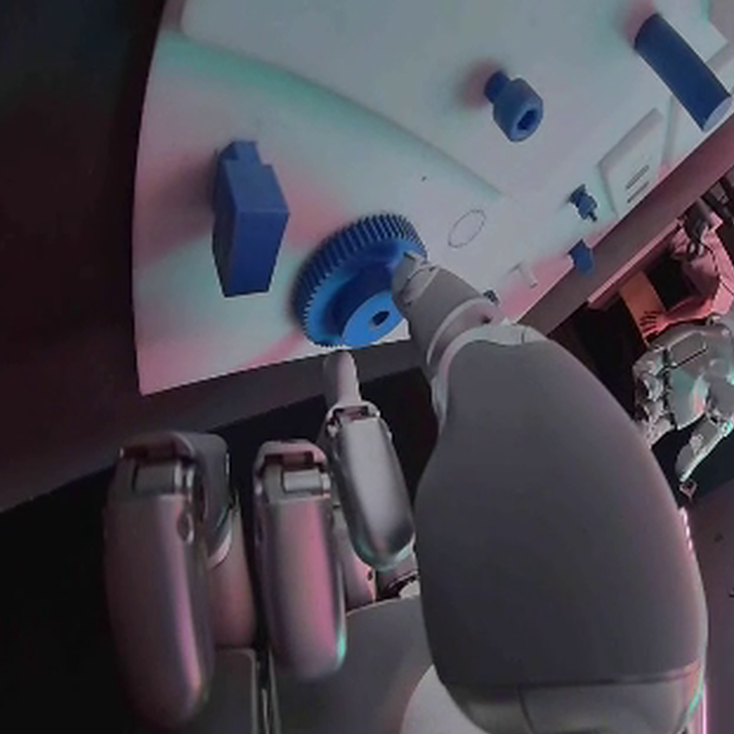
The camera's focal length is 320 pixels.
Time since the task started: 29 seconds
What depth would a depth sensor at the camera report for the gear at (357, 284)? Give it in inches. A rough figure will do.
around 5 inches

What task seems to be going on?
A robot hand seems to be grasping a blue gear on a white table.

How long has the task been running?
The task has been running for 29 seconds.

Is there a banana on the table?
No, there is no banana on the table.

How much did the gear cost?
Can't tell from the photo.

